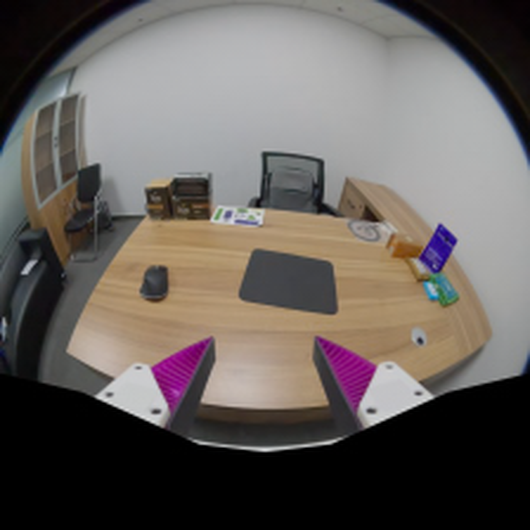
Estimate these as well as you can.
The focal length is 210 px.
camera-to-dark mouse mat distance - 0.564 metres.
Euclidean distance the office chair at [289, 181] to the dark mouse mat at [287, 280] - 0.803 metres.
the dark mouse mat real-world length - 0.258 metres.
